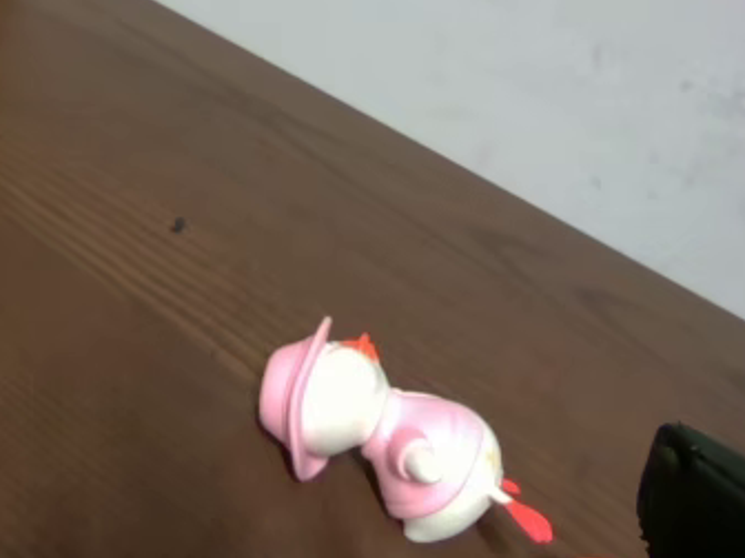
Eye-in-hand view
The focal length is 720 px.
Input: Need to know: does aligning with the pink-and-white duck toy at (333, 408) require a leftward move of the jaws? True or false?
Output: False
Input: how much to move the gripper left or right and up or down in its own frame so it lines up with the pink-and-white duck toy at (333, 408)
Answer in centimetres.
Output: Right: 1.9 cm and down: 12.6 cm
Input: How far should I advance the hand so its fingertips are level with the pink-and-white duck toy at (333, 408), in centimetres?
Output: Around 15.2 cm
